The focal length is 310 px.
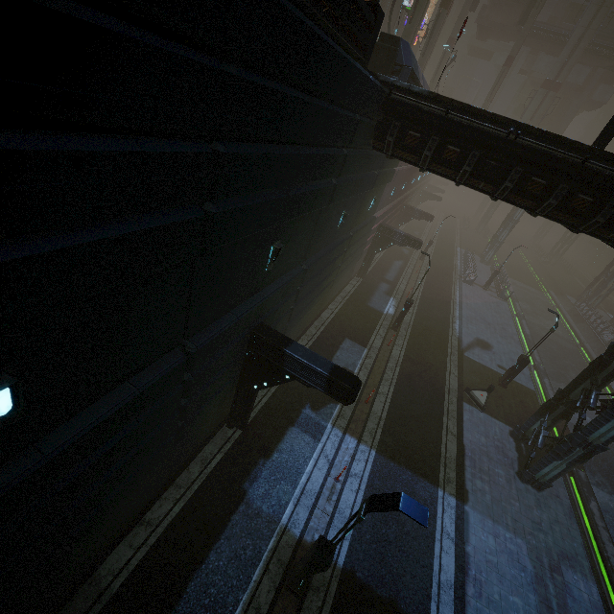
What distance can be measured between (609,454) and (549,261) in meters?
46.9

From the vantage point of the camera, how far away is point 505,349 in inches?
946

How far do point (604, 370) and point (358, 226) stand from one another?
13087 mm

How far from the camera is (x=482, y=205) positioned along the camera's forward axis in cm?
6944

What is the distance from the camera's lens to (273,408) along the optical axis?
43.3 feet

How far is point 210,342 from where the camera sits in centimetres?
714

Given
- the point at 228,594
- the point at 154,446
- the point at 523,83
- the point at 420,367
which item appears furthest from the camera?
the point at 523,83

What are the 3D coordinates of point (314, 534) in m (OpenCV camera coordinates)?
(0.23, 7.27, 9.79)

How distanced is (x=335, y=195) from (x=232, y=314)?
17.6ft

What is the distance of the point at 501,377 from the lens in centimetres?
1981

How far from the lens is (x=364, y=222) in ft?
62.2

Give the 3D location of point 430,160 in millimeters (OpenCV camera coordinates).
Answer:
(4257, -5052, 10602)

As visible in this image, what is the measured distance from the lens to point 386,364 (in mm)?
18047

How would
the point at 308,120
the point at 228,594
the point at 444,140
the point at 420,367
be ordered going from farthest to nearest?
the point at 420,367 → the point at 444,140 → the point at 228,594 → the point at 308,120

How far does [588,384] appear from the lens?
44.7 feet

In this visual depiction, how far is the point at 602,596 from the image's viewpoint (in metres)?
12.0

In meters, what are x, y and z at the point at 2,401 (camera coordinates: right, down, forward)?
(-3.33, 1.03, 3.36)

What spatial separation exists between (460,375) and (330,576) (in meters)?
14.2

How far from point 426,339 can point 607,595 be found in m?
13.6

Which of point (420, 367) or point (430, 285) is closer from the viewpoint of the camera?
point (420, 367)

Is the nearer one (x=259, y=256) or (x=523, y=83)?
(x=259, y=256)

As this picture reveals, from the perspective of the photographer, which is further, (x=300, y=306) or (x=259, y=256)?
(x=300, y=306)

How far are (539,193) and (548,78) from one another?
154ft
